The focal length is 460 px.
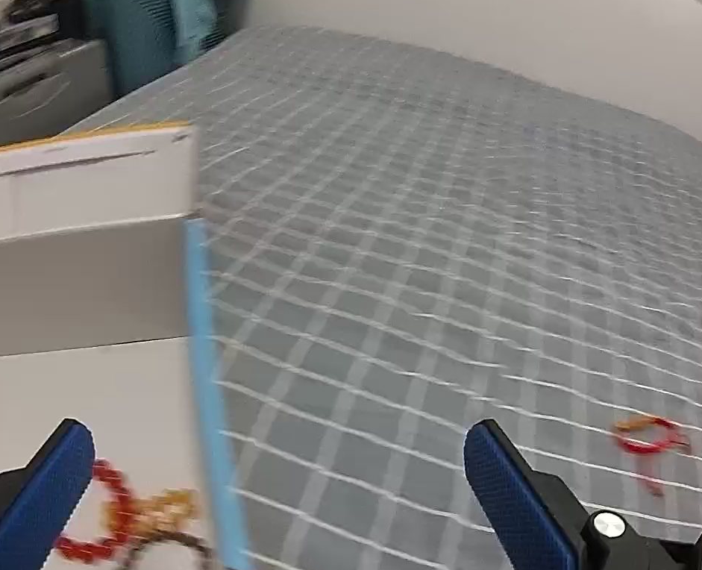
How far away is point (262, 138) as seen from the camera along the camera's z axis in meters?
0.697

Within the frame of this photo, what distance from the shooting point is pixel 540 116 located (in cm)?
89.1

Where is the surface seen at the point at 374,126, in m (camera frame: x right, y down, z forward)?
(0.047, -0.279, 0.780)

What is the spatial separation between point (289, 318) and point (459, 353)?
0.151 m

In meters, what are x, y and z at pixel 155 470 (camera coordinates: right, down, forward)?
(-0.128, 0.125, 0.270)

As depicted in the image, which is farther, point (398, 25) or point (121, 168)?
point (398, 25)

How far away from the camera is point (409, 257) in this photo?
1.615ft

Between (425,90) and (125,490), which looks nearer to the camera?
(125,490)

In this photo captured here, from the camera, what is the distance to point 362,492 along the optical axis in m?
0.281

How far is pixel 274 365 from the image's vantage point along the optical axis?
351mm

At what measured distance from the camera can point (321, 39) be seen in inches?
41.22

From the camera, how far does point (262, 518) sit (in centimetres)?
25.8

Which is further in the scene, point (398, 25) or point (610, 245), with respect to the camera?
point (398, 25)

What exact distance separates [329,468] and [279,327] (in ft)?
0.449

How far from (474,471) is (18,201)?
542 millimetres

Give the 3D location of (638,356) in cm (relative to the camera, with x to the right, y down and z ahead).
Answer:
(31.1, 7.2, 41.9)

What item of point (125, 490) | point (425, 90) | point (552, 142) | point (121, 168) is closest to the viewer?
point (125, 490)

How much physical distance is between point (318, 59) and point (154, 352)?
0.867 m

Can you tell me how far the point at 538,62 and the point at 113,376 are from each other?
1.137 m

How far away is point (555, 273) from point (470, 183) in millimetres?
209

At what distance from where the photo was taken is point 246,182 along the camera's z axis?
1.901 ft

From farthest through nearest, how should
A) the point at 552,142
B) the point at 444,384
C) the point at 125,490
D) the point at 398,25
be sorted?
the point at 398,25 > the point at 552,142 > the point at 444,384 > the point at 125,490

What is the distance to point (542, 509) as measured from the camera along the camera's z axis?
0.249ft
